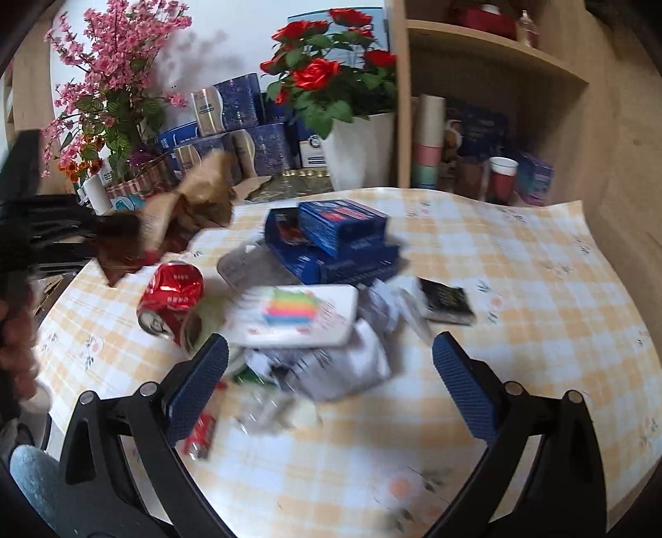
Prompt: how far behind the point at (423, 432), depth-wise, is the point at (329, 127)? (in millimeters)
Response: Approximately 196 millimeters.

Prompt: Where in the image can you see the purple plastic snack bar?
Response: Not found.

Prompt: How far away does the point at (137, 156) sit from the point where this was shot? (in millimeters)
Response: Approximately 746 millimeters.

